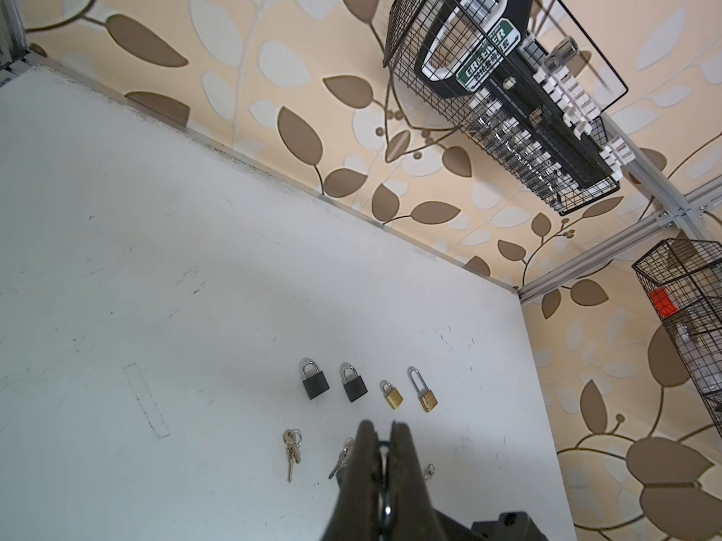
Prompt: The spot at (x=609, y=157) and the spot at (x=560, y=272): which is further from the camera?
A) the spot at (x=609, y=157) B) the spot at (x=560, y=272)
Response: B) the spot at (x=560, y=272)

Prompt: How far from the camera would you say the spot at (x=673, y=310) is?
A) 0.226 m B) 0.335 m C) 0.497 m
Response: C) 0.497 m

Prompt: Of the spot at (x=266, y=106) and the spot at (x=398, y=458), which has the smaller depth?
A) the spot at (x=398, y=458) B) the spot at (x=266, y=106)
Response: A) the spot at (x=398, y=458)

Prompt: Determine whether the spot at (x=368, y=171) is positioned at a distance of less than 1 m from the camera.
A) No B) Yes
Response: B) Yes

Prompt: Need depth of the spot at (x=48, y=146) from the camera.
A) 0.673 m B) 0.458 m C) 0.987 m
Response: B) 0.458 m

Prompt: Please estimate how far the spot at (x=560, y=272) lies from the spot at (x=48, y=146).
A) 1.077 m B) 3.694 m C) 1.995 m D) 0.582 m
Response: A) 1.077 m

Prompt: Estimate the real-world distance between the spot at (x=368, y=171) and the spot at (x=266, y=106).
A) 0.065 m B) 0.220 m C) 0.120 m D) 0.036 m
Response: B) 0.220 m

